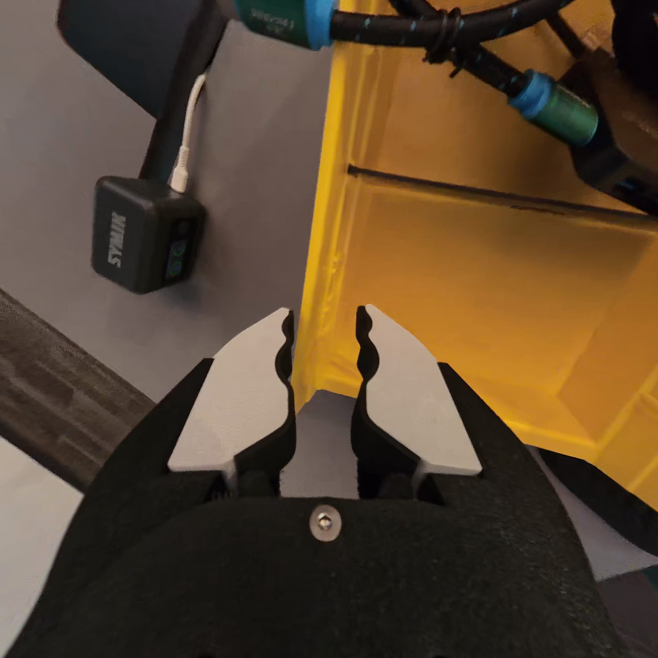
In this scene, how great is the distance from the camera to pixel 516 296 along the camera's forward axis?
0.206m

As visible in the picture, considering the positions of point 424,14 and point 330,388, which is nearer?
point 424,14

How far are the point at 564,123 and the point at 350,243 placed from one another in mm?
129

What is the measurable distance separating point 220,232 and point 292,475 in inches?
11.13

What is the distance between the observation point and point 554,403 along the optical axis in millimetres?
218

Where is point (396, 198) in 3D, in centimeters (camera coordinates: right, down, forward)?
(4.8, -9.4, 19.8)

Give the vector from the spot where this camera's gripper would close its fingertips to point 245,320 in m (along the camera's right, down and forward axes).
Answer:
(-0.080, 0.001, 0.123)

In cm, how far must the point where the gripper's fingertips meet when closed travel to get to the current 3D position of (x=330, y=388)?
8.7

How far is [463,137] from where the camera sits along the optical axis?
0.581 ft

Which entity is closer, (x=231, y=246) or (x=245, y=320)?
(x=231, y=246)

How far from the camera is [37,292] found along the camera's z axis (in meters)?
0.310

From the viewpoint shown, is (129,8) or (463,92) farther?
(129,8)

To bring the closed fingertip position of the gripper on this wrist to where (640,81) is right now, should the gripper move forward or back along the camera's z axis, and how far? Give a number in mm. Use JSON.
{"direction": "back", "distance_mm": 30}

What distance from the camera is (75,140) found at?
234 mm

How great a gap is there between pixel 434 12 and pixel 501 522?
14.7cm

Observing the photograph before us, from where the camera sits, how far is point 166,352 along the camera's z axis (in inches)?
11.94

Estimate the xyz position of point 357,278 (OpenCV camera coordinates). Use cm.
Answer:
(2.3, -4.1, 22.3)

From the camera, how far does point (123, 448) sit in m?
0.065

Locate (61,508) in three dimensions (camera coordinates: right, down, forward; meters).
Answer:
(-1.700, 1.138, 1.754)

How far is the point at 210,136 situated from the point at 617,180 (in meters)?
0.245

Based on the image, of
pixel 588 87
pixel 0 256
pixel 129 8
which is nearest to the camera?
pixel 588 87

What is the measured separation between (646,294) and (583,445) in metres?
0.106

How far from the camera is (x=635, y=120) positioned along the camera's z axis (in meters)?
0.108

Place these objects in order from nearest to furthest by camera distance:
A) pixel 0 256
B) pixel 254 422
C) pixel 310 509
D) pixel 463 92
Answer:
pixel 310 509 → pixel 254 422 → pixel 463 92 → pixel 0 256

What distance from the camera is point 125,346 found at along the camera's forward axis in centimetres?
31.3

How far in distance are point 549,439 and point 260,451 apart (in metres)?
0.216

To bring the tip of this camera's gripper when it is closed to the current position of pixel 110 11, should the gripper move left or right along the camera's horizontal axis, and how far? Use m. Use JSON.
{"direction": "left", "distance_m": 0.151}
